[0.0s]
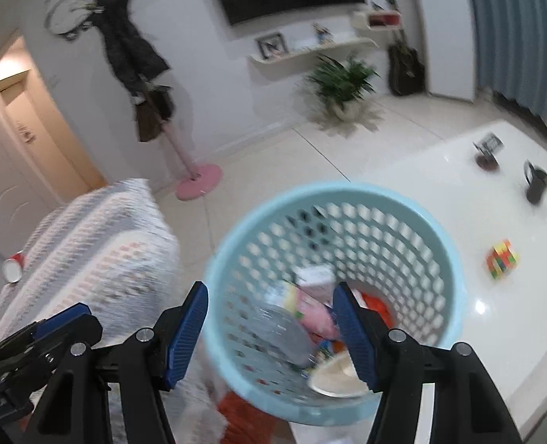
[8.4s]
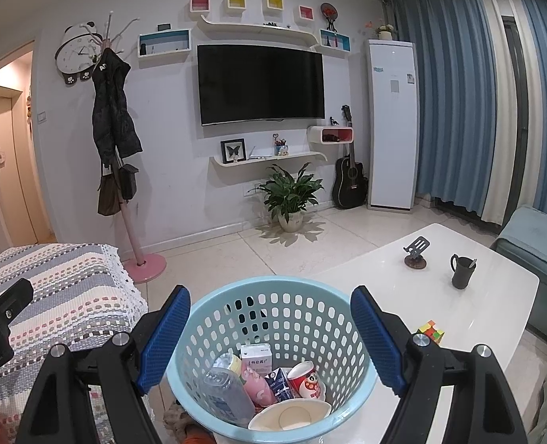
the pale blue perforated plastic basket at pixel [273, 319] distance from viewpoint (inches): 16
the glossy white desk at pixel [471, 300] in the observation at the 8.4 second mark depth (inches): 23
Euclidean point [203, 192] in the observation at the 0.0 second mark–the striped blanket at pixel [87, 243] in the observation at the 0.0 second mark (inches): 53
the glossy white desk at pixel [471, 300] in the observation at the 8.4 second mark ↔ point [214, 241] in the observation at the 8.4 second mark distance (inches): 70
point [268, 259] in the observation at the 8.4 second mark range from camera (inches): 65
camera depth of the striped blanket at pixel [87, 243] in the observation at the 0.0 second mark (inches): 11
